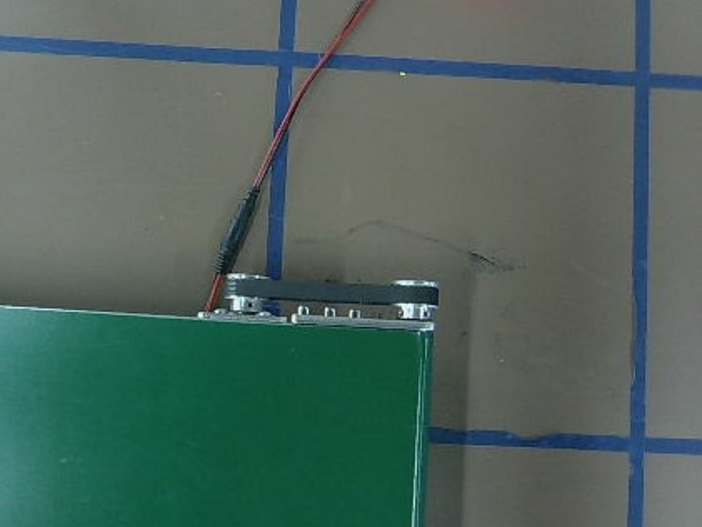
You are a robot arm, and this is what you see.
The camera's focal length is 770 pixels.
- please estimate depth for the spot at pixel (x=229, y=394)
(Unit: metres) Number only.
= 0.41
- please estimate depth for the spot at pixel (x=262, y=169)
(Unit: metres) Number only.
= 0.49
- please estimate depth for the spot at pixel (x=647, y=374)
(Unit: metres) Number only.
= 0.51
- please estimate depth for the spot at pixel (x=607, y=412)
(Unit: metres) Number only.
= 0.50
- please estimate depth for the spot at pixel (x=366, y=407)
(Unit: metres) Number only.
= 0.42
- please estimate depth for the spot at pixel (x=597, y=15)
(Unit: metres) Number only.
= 0.53
